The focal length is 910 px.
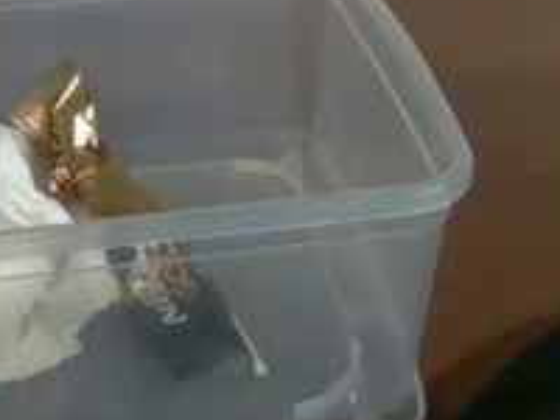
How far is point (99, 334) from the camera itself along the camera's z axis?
0.259 m

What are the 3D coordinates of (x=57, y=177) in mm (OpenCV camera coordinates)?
(-92, -13, 368)

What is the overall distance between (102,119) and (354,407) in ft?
0.585

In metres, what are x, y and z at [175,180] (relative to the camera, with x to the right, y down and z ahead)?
(-0.049, -0.014, 0.420)

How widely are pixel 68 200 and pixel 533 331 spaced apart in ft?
0.604

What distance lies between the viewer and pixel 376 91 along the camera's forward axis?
326 mm

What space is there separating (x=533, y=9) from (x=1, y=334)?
0.427m

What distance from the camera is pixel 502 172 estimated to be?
433 mm

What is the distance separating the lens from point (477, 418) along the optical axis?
0.303 metres

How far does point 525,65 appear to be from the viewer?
0.514 metres

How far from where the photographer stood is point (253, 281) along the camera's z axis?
250 millimetres

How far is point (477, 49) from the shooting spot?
20.87 inches

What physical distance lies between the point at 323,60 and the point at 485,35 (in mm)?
182

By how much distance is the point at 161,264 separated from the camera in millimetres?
238

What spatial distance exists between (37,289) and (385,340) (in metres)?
0.105

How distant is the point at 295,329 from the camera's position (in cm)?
27.0

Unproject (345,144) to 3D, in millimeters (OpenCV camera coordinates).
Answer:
(26, -28, 380)
